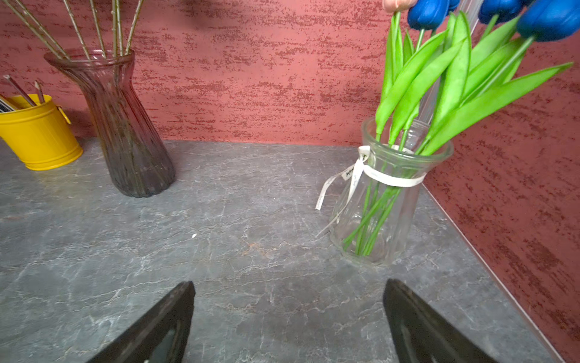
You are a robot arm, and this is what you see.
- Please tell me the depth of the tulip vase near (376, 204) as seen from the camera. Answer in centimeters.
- Approximately 24.3 cm.
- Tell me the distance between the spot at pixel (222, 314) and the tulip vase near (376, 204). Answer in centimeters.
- Approximately 22.2 cm.
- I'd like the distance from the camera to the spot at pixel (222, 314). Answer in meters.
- Approximately 0.245 m.
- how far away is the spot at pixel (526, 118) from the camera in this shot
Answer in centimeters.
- Approximately 31.6 cm.
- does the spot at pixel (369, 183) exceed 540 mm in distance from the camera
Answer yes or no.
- No.
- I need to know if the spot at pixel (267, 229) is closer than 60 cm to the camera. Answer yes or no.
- Yes.
